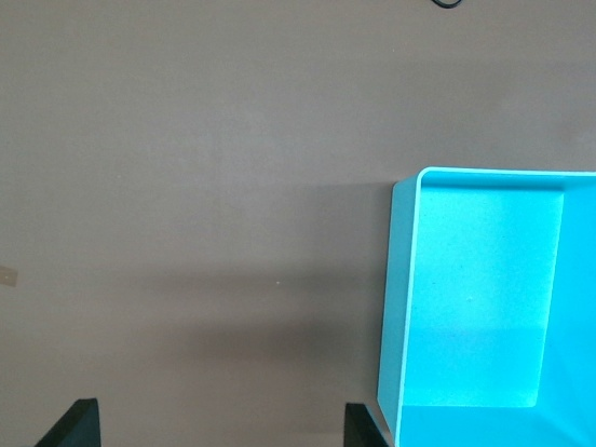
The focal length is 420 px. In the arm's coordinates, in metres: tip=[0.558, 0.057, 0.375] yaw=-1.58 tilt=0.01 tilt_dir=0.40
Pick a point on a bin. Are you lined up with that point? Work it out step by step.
Bin: at (396, 313)
Going straight down, the gripper lands at: (243, 276)
Error right in the picture ≈ 0.179 m
Error up in the picture ≈ -0.038 m
Picture right, in the arm's axes = (cos(yaw), sin(yaw)) = (cos(-1.58), sin(-1.58)) = (-0.009, -1.000)
Picture up, in the arm's axes = (-sin(yaw), cos(yaw)) = (1.000, -0.009)
Move = error right × picture right + error up × picture up = 0.179 × (-0.009, -1.000) + (-0.038) × (1.000, -0.009) = (-0.040, -0.179) m
New position = tip + move = (0.558, 0.057) + (-0.040, -0.179) = (0.518, -0.122) m
Length of the move = √((-0.040)² + (-0.179)²) = 0.183 m
Lined up (within 0.02 m)? 0.183 ≥ 0.02, so no
